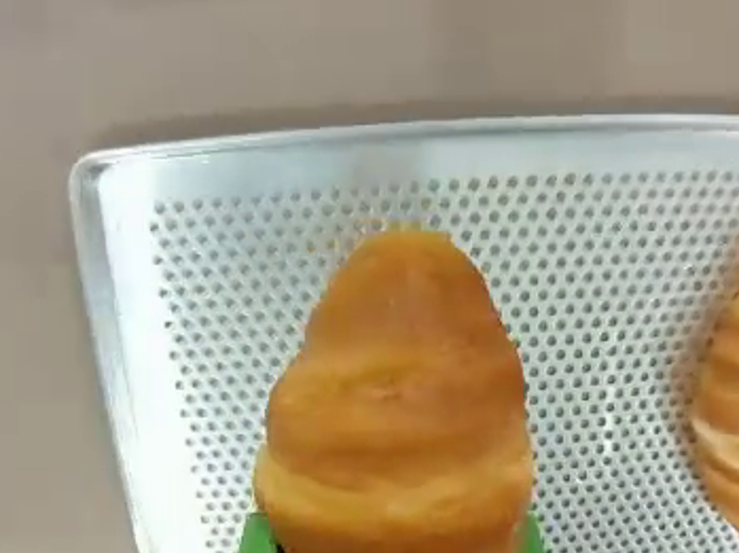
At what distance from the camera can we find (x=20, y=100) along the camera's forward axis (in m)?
0.299

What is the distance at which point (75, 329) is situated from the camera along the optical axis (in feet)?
1.068

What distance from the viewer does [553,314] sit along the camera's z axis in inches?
12.87

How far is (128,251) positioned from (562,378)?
0.198 m

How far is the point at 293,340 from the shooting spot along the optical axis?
1.071 feet

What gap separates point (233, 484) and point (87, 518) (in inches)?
3.15

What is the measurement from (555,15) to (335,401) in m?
0.235

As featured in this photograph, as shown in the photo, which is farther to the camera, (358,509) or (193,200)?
(193,200)

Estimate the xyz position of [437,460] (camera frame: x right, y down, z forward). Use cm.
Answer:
(1.0, 2.7, 11.1)

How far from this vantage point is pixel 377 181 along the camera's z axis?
0.310 metres

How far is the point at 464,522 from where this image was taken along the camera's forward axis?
111 mm

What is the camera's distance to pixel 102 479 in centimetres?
34.4

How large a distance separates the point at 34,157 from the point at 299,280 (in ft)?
0.416

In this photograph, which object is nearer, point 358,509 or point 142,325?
point 358,509

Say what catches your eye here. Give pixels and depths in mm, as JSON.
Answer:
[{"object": "tray", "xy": [157, 312], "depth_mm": 323}, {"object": "croissant", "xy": [392, 462], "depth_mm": 111}]

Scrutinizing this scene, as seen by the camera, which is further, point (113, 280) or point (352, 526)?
point (113, 280)

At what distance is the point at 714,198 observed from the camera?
31.5cm

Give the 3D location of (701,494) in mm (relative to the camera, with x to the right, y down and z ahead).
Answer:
(169, 108, 353)
